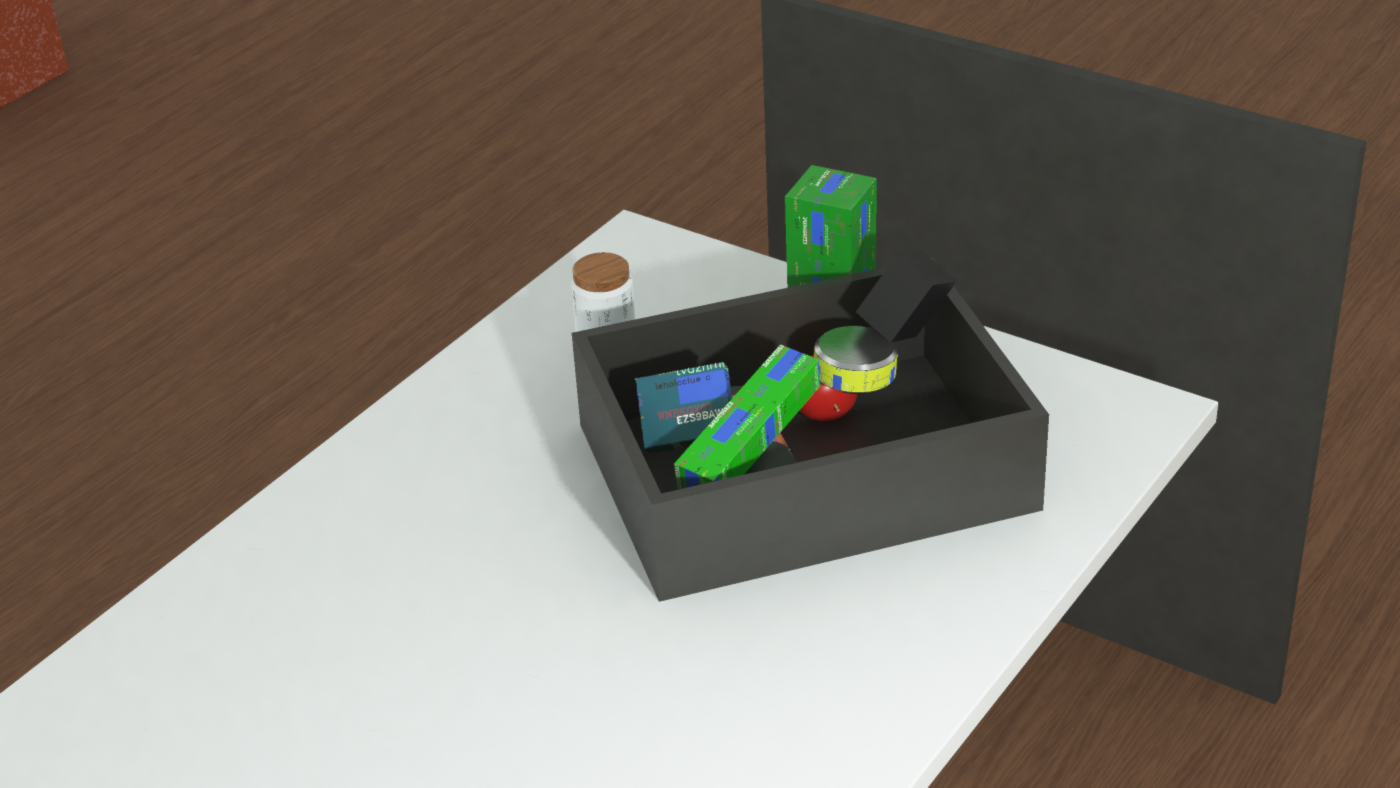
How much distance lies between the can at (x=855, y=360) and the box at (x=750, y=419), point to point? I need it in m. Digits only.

0.15

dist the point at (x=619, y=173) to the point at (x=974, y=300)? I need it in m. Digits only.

1.42

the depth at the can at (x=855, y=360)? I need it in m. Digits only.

2.22

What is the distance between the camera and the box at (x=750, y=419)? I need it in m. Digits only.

2.13

